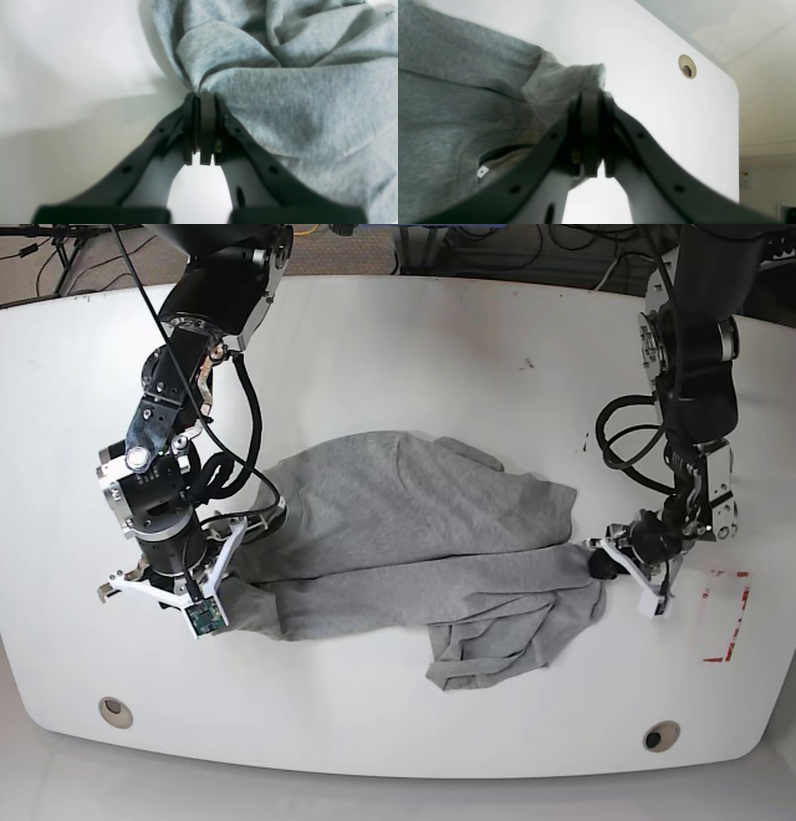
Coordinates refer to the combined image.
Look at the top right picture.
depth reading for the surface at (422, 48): 24cm
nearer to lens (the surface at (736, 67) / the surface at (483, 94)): the surface at (483, 94)
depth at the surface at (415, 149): 22cm
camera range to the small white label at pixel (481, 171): 25cm
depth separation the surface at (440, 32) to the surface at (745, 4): 20cm
